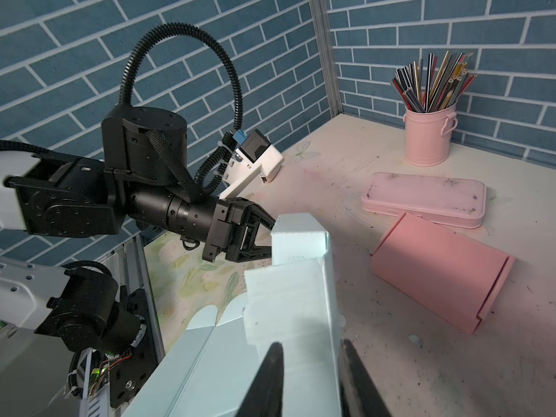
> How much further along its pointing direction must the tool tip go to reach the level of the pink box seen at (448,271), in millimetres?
around 189 millimetres
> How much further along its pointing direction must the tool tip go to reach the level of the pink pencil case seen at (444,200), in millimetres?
around 315 millimetres
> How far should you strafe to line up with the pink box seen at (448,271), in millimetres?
right: 192 millimetres
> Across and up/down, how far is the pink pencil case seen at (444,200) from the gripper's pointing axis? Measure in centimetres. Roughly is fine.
right: 24 centimetres / down: 7 centimetres
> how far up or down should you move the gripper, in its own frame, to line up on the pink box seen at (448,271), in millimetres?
down: 114 millimetres
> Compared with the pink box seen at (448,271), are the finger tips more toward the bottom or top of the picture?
bottom
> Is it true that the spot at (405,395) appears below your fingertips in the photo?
yes
